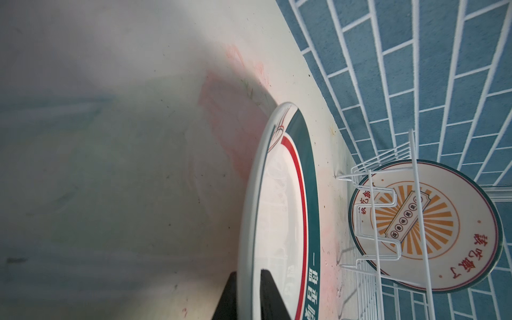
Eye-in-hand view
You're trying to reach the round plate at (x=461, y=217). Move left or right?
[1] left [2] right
2
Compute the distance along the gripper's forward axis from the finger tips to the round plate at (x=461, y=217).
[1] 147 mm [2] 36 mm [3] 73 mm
1
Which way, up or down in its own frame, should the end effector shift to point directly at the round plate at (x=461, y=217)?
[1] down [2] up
1
